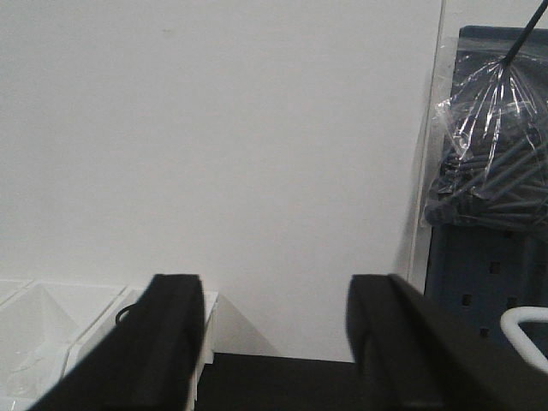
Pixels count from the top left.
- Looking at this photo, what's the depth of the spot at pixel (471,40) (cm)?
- approximately 61.5 centimetres
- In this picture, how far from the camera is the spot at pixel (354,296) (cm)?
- approximately 10.4 centimetres
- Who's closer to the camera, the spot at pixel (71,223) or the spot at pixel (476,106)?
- the spot at pixel (476,106)
